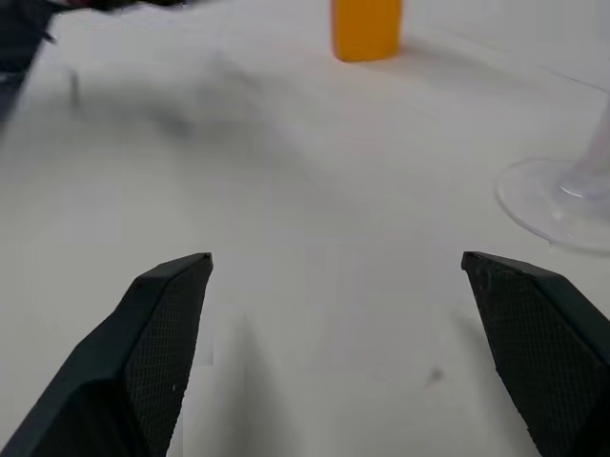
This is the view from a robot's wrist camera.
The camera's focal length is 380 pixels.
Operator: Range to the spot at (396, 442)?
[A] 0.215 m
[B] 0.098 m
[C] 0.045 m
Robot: B
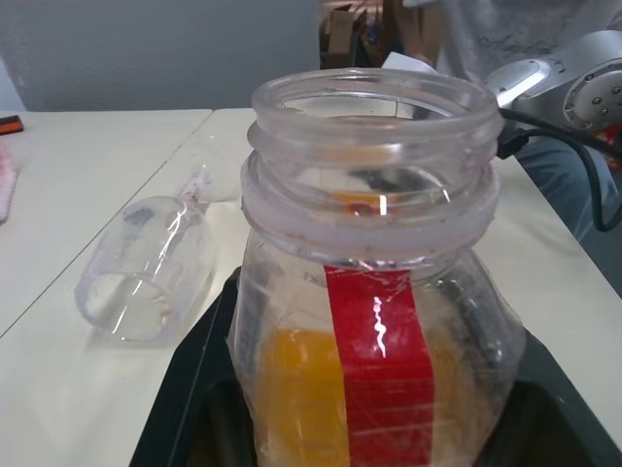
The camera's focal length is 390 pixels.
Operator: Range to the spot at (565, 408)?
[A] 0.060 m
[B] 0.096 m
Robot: A
